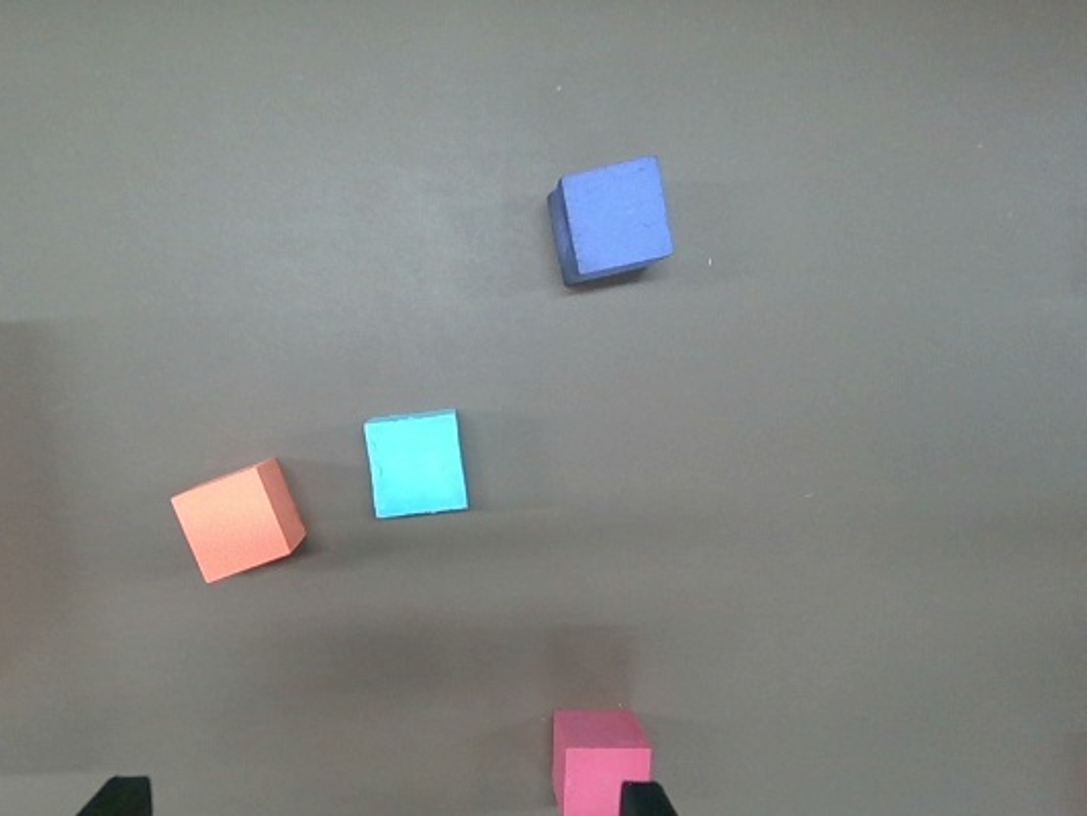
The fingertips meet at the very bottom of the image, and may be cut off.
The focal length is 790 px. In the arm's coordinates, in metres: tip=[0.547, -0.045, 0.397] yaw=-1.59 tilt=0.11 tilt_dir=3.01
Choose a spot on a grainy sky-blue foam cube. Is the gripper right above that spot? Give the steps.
Grainy sky-blue foam cube: at (417, 469)
Where the gripper would land: (430, 491)
Offset right in the image ≈ -0.007 m
Offset up in the image ≈ 0.015 m
Image right, in the arm's axes = (cos(yaw), sin(yaw)) = (cos(-1.59), sin(-1.59)) = (-0.019, -1.000)
Image up, in the arm's axes = (-sin(yaw), cos(yaw)) = (1.000, -0.019)
Move = offset right × image right + offset up × image up = -0.007 × (-0.019, -1.000) + 0.015 × (1.000, -0.019) = (0.015, 0.007) m
Goal = tip + move = (0.547, -0.045) + (0.015, 0.007) = (0.562, -0.038) m
Length of the move = √(0.015² + 0.007²) = 0.017 m
Lined up (within 0.02 m)? 0.017 < 0.02, so yes
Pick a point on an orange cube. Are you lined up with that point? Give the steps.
Orange cube: at (240, 520)
Where the gripper would land: (430, 491)
Offset right in the image ≈ -0.120 m
Offset up in the image ≈ -0.015 m
Image right, in the arm's axes = (cos(yaw), sin(yaw)) = (cos(-1.59), sin(-1.59)) = (-0.019, -1.000)
Image up, in the arm's axes = (-sin(yaw), cos(yaw)) = (1.000, -0.019)
Move = offset right × image right + offset up × image up = -0.120 × (-0.019, -1.000) + (-0.015) × (1.000, -0.019) = (-0.013, 0.120) m
Goal = tip + move = (0.547, -0.045) + (-0.013, 0.120) = (0.534, 0.075) m
Length of the move = √((-0.013)² + 0.120²) = 0.121 m
Lined up (within 0.02 m)? 0.121 ≥ 0.02, so no
